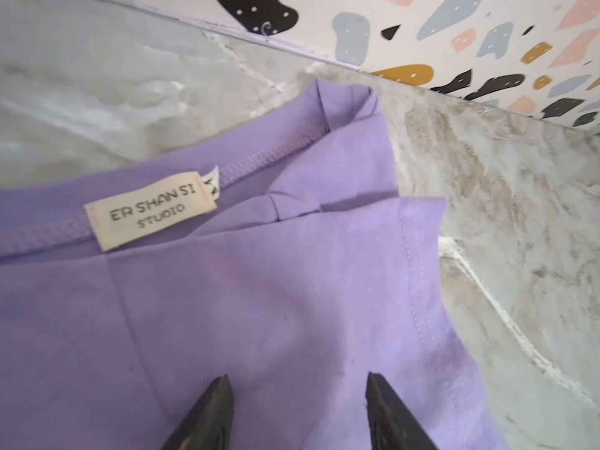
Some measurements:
Input: gripper to the purple cloth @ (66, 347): go left or go right?
1. left
2. right
Output: 1.
Input: Where along the depth axis is the purple cloth, counting from the camera?
1. 12 cm
2. 5 cm
3. 8 cm
Output: 3.
